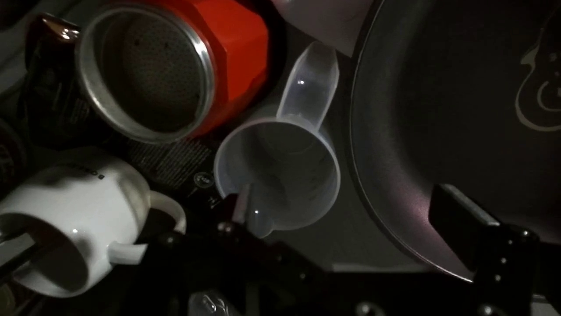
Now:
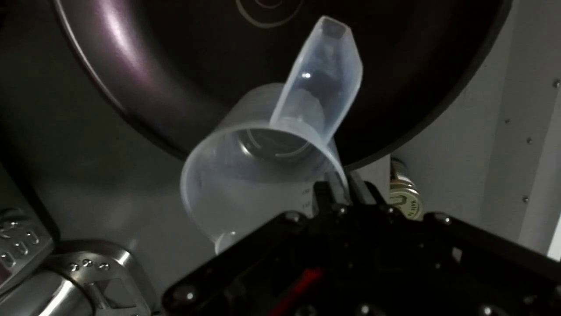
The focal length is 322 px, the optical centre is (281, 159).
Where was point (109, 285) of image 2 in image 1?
out of view
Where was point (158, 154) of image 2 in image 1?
hidden
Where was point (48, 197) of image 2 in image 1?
out of view
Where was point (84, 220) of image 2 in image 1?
out of view
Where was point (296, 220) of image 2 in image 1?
on the gripper
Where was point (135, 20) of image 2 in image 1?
[411, 166]
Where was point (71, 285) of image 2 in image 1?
out of view
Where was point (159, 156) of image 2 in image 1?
hidden
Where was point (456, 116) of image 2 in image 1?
out of view
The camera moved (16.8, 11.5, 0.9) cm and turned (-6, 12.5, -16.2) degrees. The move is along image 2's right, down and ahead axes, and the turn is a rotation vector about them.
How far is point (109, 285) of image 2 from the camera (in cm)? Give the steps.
Same point in image 1: out of view, so can't triangulate
Depth by eye ≈ 46.3 cm
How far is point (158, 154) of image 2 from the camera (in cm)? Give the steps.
Same point in image 1: hidden, so can't triangulate
Depth by eye ≈ 35.7 cm
